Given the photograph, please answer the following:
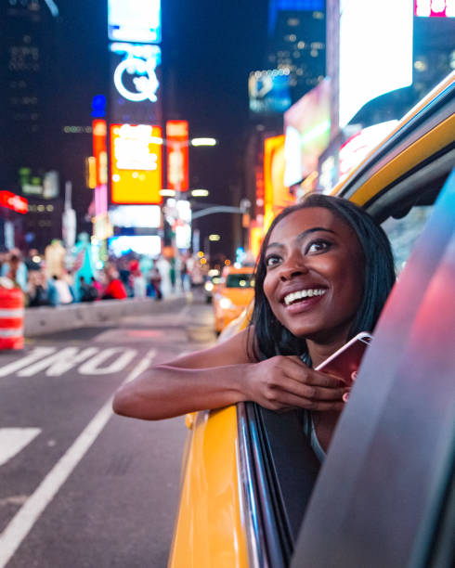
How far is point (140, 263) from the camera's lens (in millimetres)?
36656

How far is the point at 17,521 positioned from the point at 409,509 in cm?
333

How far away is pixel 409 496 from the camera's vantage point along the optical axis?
25.6 inches

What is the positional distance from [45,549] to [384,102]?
16.6m

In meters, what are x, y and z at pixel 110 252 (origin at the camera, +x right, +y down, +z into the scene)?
(-13.64, -3.61, 67.38)

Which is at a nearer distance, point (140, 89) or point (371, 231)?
point (371, 231)

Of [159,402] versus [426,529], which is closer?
[426,529]

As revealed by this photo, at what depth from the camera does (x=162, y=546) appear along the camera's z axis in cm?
316

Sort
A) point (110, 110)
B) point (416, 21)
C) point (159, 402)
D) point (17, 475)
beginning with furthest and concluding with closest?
point (110, 110), point (416, 21), point (17, 475), point (159, 402)

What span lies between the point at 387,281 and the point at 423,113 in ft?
2.19

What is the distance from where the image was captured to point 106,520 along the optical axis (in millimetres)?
3480

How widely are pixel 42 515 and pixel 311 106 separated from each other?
2784cm

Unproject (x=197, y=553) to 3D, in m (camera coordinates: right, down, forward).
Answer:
(-0.06, 0.57, 1.24)

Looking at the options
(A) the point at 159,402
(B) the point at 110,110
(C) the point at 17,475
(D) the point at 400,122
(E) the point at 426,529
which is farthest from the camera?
(B) the point at 110,110

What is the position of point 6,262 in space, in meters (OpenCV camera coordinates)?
(-5.82, -0.58, 15.32)

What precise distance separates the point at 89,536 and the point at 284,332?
185 centimetres

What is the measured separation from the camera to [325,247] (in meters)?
1.88

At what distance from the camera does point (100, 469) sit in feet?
14.6

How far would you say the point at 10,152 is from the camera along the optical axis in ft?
252

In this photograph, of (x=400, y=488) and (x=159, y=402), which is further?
(x=159, y=402)

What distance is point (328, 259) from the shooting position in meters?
1.84

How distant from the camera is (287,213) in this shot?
2.07 metres

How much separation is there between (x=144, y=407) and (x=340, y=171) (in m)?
19.5
